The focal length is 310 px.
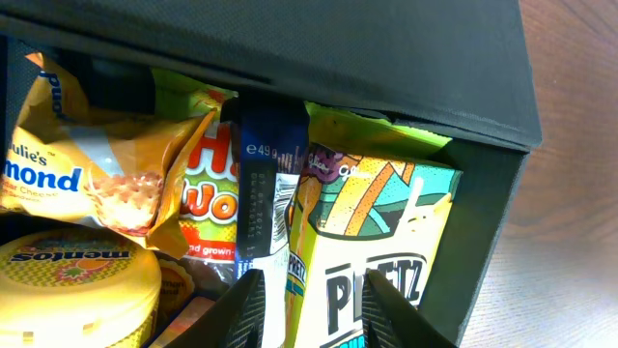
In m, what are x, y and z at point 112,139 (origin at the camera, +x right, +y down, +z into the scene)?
(-0.062, -0.011, 0.097)

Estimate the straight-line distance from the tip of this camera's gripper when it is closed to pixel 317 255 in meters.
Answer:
0.031

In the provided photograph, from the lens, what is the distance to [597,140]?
0.316 meters

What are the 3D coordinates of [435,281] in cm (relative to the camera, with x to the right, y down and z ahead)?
(6.5, 5.6, 16.3)

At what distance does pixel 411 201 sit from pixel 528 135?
0.179 ft

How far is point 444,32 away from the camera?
0.358 feet

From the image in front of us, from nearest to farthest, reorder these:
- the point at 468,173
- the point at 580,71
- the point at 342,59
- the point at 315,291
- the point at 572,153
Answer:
1. the point at 342,59
2. the point at 315,291
3. the point at 468,173
4. the point at 580,71
5. the point at 572,153

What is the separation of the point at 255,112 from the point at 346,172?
41mm

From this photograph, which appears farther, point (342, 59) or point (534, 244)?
point (534, 244)

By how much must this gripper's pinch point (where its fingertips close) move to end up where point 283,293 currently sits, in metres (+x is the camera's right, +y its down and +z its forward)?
(-0.010, 0.015, 0.032)

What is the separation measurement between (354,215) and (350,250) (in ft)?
0.051

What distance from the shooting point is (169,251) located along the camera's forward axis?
121 millimetres

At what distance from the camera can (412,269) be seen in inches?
6.03

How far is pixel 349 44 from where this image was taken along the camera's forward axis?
89 mm

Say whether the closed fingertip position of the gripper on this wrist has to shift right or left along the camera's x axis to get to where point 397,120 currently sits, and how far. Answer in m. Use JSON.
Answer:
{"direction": "right", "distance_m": 0.030}

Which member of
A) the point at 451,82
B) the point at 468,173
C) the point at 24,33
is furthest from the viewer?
the point at 468,173

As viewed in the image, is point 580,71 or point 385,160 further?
point 580,71

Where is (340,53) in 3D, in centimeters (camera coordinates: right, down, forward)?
(0.8, -3.4, 8.7)

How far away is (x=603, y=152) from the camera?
32.7cm

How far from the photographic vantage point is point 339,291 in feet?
0.441

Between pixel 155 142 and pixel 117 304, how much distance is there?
5.5 cm

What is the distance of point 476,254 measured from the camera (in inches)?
5.84

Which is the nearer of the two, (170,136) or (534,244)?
(170,136)

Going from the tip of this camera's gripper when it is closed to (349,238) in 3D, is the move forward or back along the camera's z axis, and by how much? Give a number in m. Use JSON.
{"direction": "forward", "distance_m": 0.036}

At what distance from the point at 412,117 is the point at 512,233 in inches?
10.22

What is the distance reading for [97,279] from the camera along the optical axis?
3.95 inches

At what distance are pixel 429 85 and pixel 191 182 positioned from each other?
0.324 feet
